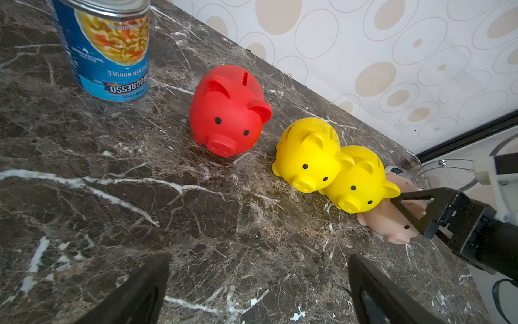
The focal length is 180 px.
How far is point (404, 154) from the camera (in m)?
0.651
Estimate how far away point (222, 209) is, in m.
0.250
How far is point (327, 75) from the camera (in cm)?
53.3
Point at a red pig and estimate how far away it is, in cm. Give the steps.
Pixel: (228, 112)
Edge pixels: (206, 147), (251, 74)
Span in the image = √((251 - 206)² + (147 - 74)²) = 86 px
True span ≈ 10.7 cm
Distance from the camera = focal length × true span / span in the image = 180 × 10.7 / 86 = 22.4 cm
